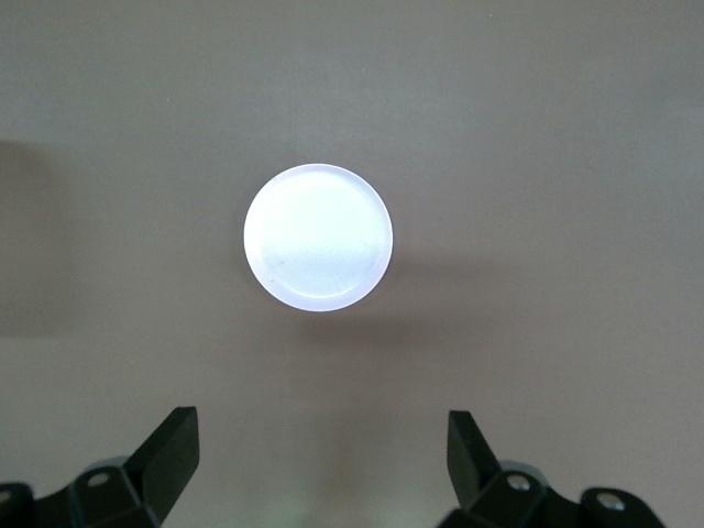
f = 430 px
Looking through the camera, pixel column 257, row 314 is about 56.7 cm away.
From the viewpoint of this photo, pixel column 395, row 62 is 50.4 cm away.
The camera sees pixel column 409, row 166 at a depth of 52.8 cm.
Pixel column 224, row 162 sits 52.9 cm from the camera.
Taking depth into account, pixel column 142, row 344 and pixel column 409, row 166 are 42.9 cm apart.
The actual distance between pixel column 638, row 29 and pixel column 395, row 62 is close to 28.6 cm.
